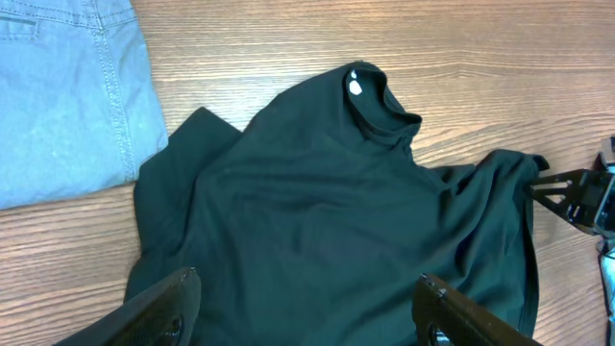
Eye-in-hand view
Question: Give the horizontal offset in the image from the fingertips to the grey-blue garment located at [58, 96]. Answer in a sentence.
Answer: In the left-right direction, the grey-blue garment located at [58, 96] is displaced from the claw by 21.5 centimetres left.

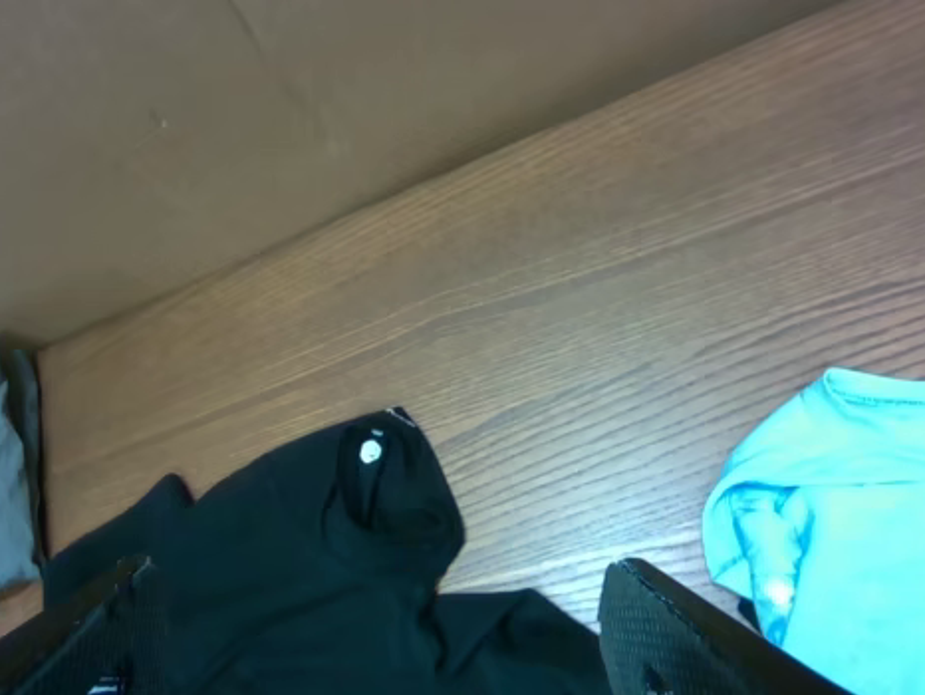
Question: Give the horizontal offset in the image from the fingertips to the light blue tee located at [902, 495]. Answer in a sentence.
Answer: In the left-right direction, the light blue tee located at [902, 495] is displaced from the claw by 31.3 centimetres right.

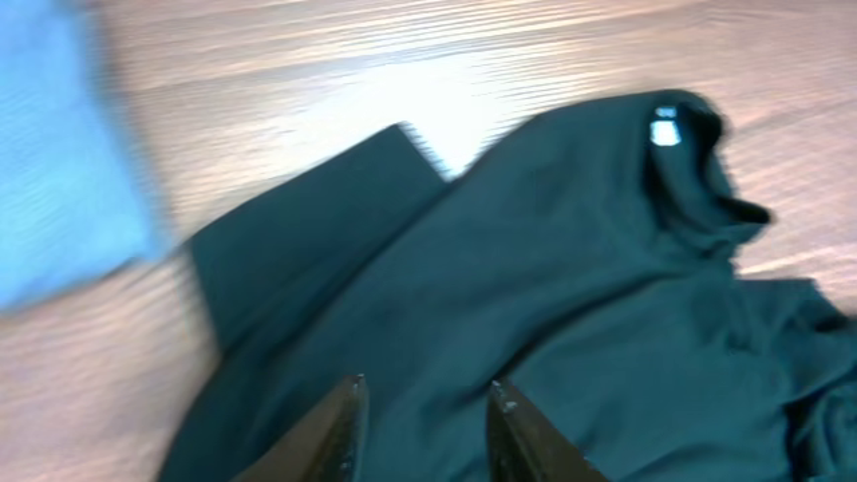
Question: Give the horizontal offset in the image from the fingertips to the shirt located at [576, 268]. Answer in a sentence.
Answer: In the left-right direction, the shirt located at [576, 268] is displaced from the claw by 10.7 centimetres right.

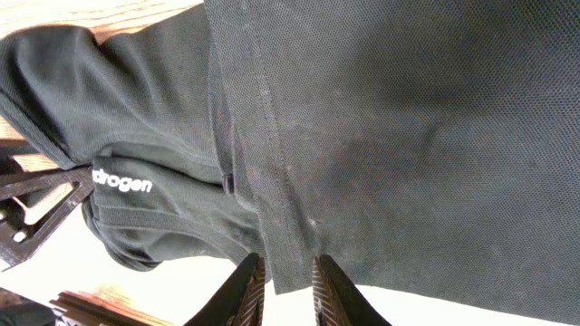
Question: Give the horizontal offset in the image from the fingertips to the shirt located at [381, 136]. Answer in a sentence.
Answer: In the left-right direction, the shirt located at [381, 136] is displaced from the claw by 4.6 centimetres right.

